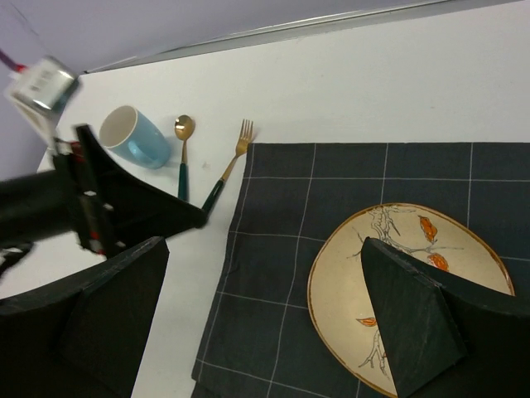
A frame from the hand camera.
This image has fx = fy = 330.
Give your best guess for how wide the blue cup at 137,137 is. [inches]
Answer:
2.9 in
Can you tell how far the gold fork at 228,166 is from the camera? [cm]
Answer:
53.2 cm
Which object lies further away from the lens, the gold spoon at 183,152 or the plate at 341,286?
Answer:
The gold spoon
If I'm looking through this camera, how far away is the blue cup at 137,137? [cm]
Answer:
51.0 cm
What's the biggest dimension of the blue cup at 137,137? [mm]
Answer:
121 mm
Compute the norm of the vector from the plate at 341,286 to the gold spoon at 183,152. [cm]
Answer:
35.6 cm
